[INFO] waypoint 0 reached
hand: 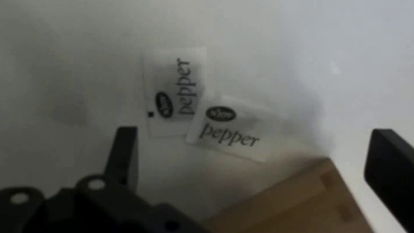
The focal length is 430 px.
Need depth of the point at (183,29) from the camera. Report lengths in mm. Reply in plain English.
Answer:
Close to 166 mm.
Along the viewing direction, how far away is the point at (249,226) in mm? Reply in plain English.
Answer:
188 mm or so.
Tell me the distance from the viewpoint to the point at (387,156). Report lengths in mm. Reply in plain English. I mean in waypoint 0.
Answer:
Its depth is about 151 mm.
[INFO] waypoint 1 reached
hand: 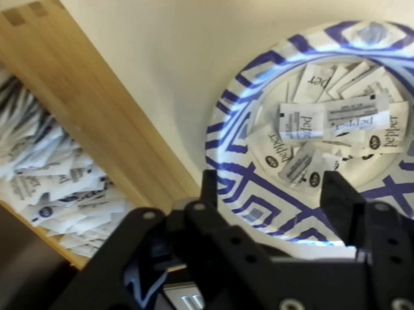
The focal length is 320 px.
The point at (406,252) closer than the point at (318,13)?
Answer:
yep
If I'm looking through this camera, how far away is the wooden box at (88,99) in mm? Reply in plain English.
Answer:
It's about 175 mm away.
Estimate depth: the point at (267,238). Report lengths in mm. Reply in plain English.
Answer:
Its depth is about 278 mm.
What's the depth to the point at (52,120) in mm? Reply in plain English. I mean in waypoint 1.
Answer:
Looks like 158 mm.
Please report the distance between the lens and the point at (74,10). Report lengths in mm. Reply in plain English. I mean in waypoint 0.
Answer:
The depth is 160 mm.
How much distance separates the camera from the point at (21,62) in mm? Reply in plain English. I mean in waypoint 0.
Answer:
The camera is 169 mm from the point at (21,62).
